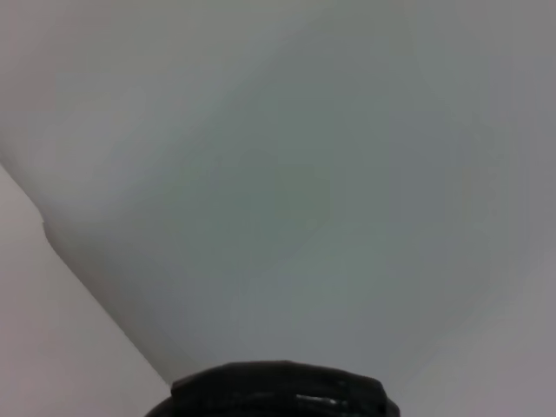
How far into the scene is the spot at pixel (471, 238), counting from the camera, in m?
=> Roughly 0.401 m from the viewpoint.
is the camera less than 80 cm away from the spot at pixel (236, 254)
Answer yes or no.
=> Yes
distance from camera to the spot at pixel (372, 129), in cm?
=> It's 42.5 cm away.
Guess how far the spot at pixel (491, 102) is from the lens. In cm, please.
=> Maybe 40.4 cm.
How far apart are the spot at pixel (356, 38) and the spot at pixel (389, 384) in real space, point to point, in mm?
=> Approximately 278 mm.
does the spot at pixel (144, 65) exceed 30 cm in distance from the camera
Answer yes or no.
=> Yes
